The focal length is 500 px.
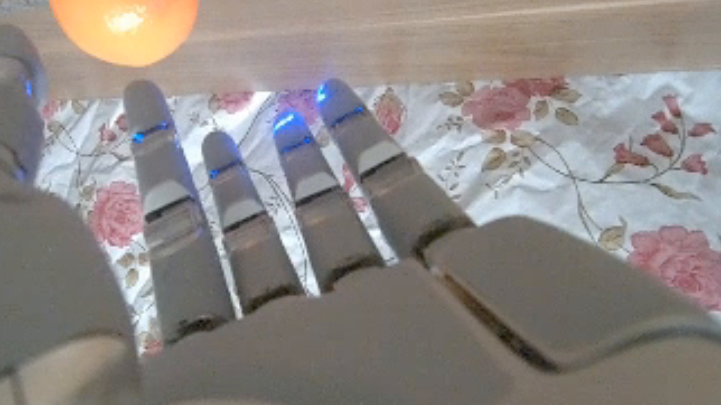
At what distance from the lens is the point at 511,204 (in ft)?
1.65

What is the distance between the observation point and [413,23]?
39.0 cm

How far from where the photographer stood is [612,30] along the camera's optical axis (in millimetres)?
416

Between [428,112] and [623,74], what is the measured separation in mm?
175

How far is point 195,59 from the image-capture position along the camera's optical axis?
0.46 m

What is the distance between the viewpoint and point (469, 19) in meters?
0.39

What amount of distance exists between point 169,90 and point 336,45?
237 mm

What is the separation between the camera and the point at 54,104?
0.60 meters

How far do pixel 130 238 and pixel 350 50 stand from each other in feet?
1.15

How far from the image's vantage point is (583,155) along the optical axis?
507mm

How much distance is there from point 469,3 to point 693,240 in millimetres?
278

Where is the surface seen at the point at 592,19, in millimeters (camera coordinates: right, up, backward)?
(160, 121, -393)

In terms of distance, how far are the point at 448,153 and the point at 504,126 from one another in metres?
0.06

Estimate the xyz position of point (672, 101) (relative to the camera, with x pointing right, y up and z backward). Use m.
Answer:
(0.274, 0.086, -0.517)

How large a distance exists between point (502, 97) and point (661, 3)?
16.6 cm

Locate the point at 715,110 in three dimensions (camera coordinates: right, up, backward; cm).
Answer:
(30.6, 7.7, -51.5)

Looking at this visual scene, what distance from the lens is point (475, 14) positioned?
0.38m

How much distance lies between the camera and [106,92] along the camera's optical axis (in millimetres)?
562
